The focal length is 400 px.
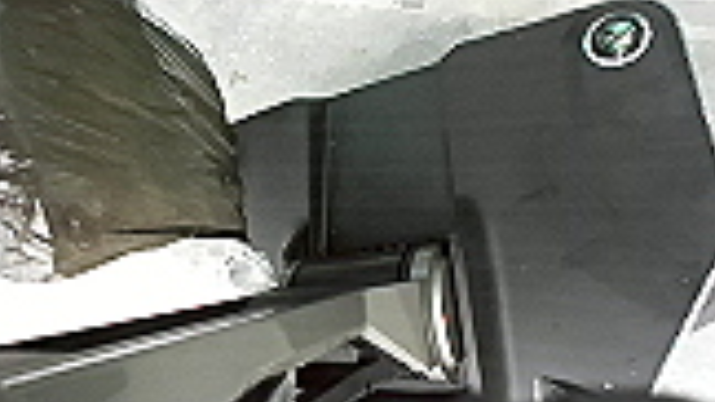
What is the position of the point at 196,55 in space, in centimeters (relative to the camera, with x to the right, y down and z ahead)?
(-15.0, -13.6, 37.3)

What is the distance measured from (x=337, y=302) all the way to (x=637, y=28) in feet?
1.237

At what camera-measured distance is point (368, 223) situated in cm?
51.2

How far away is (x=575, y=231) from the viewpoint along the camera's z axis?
0.380 meters

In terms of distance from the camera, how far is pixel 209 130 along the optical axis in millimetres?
347

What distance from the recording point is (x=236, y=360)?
0.550ft

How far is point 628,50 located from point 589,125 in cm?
7.7

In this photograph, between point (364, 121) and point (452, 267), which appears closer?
point (452, 267)

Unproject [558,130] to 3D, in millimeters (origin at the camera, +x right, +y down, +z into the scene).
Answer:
(200, -71, 397)

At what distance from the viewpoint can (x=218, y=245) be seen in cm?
31.6

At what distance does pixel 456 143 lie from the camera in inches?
17.15

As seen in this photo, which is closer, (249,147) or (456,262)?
(456,262)

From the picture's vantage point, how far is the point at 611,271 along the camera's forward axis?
36.3cm

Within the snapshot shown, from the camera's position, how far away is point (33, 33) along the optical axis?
26.6 centimetres

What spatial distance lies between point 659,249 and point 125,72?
0.463m

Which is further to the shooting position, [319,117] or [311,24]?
[311,24]

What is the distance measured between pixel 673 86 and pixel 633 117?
4.0 cm

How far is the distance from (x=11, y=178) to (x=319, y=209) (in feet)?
1.126

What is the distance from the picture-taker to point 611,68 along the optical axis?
38.2cm

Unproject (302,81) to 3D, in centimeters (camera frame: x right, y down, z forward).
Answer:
(-12.1, -26.3, 88.0)

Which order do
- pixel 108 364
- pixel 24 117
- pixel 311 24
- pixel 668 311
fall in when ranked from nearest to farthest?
1. pixel 108 364
2. pixel 24 117
3. pixel 668 311
4. pixel 311 24

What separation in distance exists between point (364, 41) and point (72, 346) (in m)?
0.767

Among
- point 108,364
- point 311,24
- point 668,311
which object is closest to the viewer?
point 108,364
